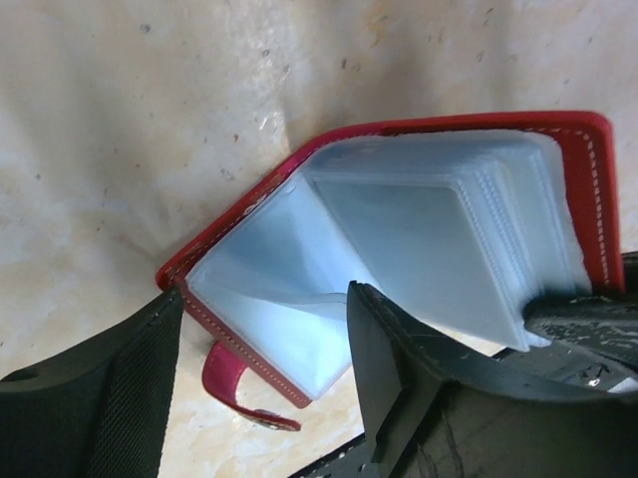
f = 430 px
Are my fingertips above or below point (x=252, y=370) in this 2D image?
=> In the 2D image, the fingertips are above point (x=252, y=370).
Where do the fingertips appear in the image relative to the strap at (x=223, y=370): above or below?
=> The fingertips appear above the strap at (x=223, y=370) in the image.
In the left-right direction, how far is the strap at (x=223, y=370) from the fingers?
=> 1.9 cm left, approximately.
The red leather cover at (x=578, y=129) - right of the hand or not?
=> Yes
